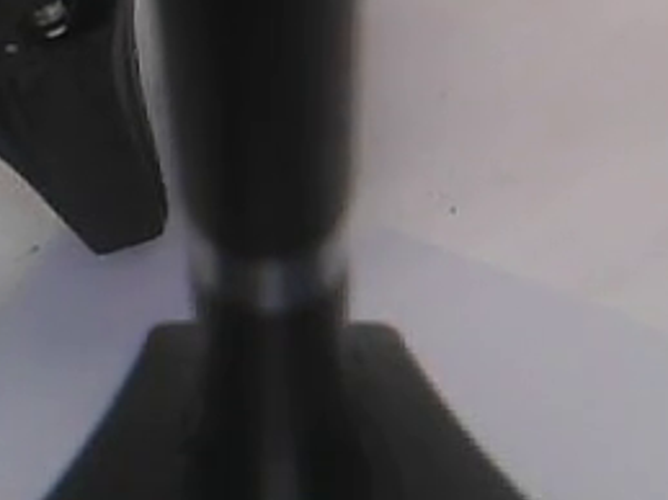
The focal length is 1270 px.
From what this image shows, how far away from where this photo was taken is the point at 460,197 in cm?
34.6

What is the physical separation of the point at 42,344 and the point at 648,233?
161mm

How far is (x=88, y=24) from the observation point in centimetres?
29.6

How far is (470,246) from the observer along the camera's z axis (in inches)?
13.38

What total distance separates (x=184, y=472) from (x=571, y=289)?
0.249 m

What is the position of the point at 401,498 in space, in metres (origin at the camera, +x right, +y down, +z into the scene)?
(0.004, 0.017, 0.090)

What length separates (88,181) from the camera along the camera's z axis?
0.319 meters

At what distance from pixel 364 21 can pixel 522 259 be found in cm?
8.8

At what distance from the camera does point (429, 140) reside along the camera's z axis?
0.355m

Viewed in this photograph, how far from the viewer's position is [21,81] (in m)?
0.290

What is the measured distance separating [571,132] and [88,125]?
13.3 cm

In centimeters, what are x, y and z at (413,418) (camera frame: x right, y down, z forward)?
(0.6, 1.3, 10.0)

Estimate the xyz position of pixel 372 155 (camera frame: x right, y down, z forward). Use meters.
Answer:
(0.011, -0.026, 0.354)

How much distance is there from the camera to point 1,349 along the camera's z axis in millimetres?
339

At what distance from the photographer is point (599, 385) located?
0.321 meters

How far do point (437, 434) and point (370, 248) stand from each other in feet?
0.802

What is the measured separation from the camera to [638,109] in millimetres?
353

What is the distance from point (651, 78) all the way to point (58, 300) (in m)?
0.174
